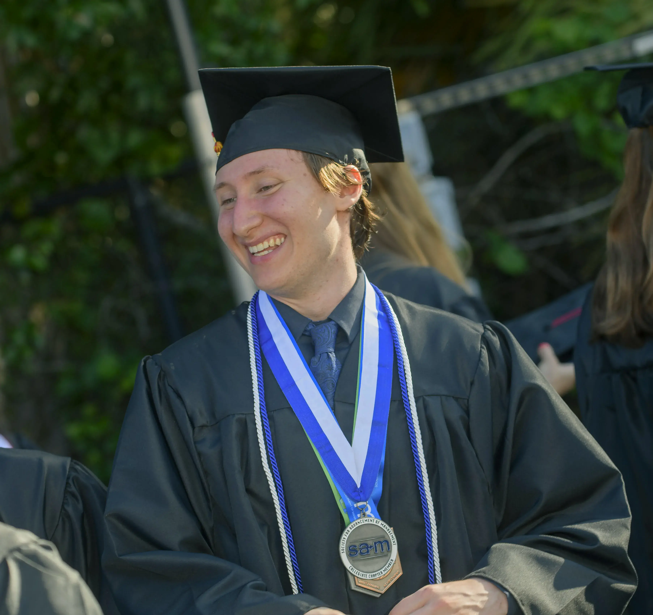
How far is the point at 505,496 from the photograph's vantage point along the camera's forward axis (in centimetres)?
390

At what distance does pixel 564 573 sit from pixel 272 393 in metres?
0.83

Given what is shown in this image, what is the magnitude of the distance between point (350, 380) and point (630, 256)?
1794 mm

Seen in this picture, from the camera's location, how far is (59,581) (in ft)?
8.02

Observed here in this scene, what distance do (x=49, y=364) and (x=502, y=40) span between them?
380 centimetres

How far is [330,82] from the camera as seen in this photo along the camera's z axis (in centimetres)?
420

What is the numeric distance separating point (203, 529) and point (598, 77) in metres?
6.79

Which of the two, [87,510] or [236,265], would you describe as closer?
[87,510]

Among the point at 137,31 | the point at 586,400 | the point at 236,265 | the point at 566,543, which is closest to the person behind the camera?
the point at 566,543

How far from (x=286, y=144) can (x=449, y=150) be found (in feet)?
26.5

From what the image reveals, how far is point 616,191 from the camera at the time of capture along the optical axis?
11320 millimetres

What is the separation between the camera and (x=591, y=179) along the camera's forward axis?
11.5 metres

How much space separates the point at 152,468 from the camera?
3.63 meters

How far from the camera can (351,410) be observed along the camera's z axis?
381cm

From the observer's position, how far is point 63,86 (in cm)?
1020

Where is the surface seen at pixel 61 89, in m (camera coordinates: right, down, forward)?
(-1.73, -1.41, 10.25)

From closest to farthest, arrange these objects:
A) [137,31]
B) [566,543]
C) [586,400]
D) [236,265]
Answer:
[566,543]
[586,400]
[236,265]
[137,31]

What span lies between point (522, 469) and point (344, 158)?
96 cm

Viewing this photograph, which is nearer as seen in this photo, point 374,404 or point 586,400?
point 374,404

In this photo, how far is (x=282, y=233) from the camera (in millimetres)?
3947

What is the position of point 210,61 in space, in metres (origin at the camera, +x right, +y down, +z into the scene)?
(-0.72, -1.53, 9.84)

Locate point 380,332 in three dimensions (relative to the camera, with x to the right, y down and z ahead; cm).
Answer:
(14, 6, 406)

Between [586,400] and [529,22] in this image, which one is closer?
[586,400]
